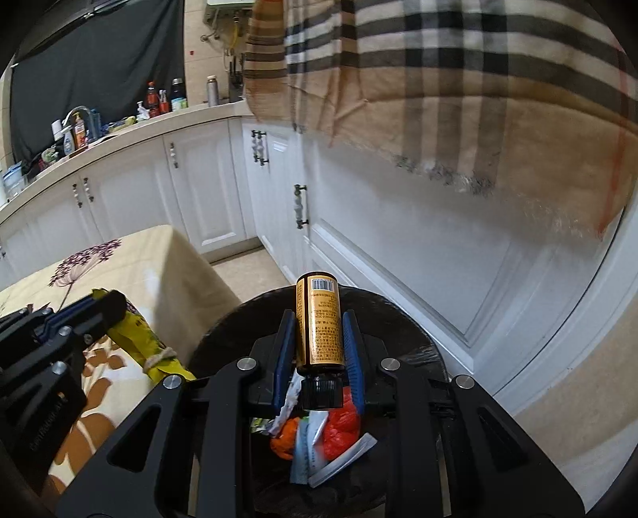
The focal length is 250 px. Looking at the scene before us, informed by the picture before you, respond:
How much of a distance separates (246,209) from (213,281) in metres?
0.84

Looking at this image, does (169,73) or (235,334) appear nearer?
(235,334)

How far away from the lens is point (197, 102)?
1.15 metres

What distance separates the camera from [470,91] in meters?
0.14

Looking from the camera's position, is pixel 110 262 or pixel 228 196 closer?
pixel 110 262

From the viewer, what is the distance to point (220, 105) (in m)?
0.82

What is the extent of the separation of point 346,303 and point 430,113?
0.788ft

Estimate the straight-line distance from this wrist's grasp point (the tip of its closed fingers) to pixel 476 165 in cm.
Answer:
17.5

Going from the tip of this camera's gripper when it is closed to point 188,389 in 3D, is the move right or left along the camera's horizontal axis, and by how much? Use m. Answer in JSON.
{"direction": "left", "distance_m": 0.045}

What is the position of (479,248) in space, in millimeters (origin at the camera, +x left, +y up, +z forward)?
(-175, 9, 231)

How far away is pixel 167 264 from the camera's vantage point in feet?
0.81

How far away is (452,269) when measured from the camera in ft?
0.90

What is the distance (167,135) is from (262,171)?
0.47m

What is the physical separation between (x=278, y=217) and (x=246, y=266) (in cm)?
45.6

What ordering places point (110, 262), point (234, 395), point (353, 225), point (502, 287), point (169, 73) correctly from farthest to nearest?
1. point (169, 73)
2. point (353, 225)
3. point (110, 262)
4. point (502, 287)
5. point (234, 395)

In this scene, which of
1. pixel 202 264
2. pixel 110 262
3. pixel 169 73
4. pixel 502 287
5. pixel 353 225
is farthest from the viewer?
pixel 169 73

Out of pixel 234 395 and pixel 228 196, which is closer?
pixel 234 395

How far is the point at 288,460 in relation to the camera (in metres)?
0.22

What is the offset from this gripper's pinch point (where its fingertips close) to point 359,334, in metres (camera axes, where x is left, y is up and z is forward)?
(-0.015, 0.004, -0.031)

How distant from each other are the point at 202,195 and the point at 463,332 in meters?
1.10

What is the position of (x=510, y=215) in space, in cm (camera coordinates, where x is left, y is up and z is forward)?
(-18.5, 4.0, 18.4)

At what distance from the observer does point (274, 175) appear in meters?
0.72

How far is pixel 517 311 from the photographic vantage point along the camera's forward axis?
0.659 feet

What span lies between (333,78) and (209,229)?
1042 mm

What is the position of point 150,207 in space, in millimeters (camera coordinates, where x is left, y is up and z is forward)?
(758, 221, 892)

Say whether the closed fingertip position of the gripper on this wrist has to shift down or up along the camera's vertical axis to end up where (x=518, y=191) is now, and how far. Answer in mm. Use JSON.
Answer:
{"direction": "up", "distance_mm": 88}

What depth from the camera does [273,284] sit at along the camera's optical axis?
1.07 m
